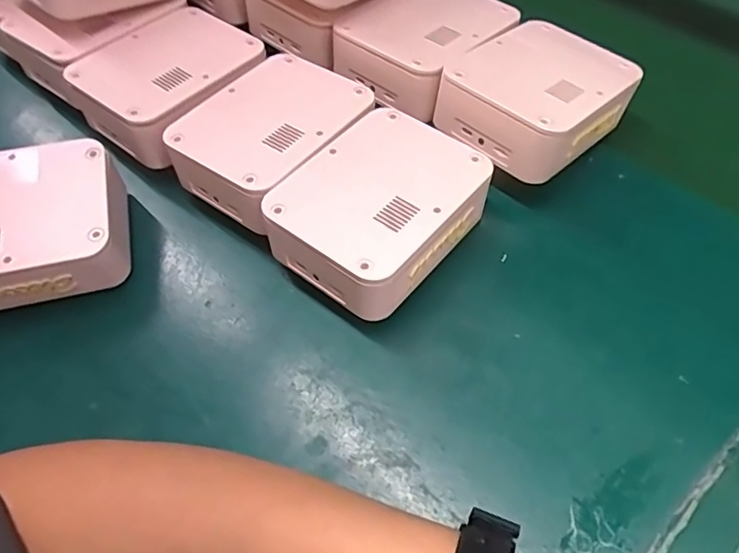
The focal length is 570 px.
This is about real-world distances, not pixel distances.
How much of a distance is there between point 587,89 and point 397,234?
0.172 meters

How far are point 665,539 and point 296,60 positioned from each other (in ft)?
1.277

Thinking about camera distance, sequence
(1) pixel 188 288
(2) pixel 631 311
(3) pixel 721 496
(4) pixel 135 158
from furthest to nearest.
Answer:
(4) pixel 135 158, (1) pixel 188 288, (2) pixel 631 311, (3) pixel 721 496

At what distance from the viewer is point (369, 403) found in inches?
13.43

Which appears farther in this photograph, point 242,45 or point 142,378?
point 242,45

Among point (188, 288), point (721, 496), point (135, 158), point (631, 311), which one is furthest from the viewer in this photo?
point (135, 158)

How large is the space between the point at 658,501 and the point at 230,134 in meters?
0.331

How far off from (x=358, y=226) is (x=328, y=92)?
121 mm

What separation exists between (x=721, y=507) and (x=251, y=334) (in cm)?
28.0

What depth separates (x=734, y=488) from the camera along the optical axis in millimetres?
298

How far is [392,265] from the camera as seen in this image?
0.320 m

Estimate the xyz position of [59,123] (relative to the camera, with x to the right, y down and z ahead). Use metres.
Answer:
(-0.277, -0.137, 0.511)

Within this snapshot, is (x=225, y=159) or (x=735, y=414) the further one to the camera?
(x=225, y=159)

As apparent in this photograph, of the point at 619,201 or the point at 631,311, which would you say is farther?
the point at 619,201

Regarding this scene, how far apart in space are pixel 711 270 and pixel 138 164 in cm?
41.0

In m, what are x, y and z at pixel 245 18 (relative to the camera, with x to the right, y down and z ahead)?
(-0.107, -0.222, 0.492)

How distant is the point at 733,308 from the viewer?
1.148 ft

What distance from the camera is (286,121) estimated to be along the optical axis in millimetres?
383

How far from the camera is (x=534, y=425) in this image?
1.068ft

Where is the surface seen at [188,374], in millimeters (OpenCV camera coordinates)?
(-114, 62, 359)

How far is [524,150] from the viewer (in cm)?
36.4

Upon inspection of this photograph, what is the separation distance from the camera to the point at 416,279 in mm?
348

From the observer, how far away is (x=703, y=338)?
342 millimetres
